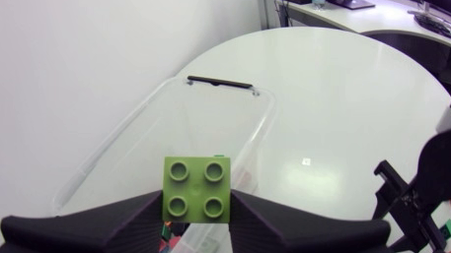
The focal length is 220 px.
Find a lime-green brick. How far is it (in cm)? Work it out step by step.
Position in the image: (196, 188)
Endpoints: (162, 189), (230, 189)
Apparent size = 230 - 162 = 68 px
Real size ~ 3.1 cm
Distance = focal length * real size / apparent size = 220 * 3.1 / 68 = 10.0 cm
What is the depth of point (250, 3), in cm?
119.7
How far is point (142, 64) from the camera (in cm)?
62.2
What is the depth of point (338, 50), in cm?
63.1
